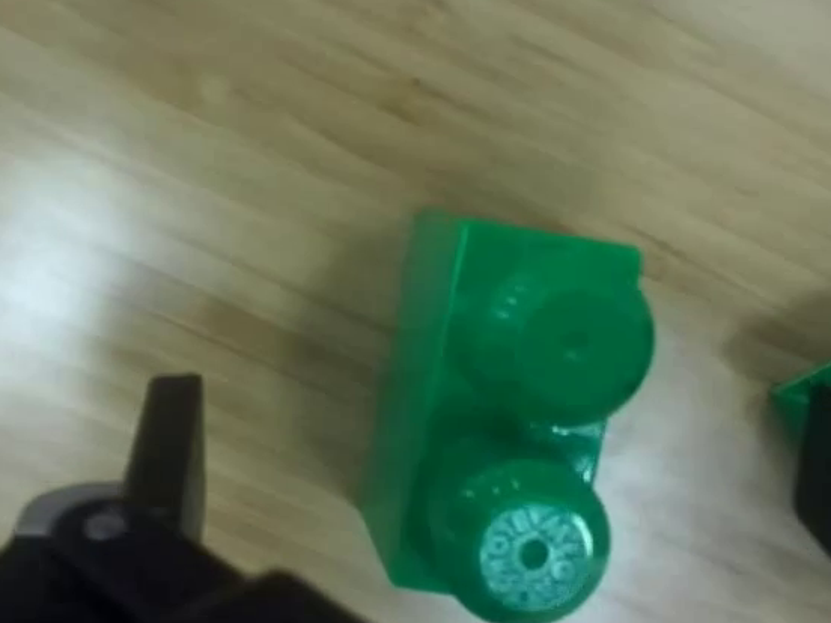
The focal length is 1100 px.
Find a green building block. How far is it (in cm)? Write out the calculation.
Position in the image: (521, 355)
Edge pixels: (471, 609), (544, 232)
Size in pixels = sqrt((544 - 471)^2 + (609 - 232)^2) = 384 px
Real size ≈ 6.0 cm
Depth = focal length * real size / size in pixels = 1100 * 6.0 / 384 = 17.2 cm
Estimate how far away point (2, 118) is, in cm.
20.5
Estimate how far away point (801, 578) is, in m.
0.230
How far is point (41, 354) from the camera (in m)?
0.211
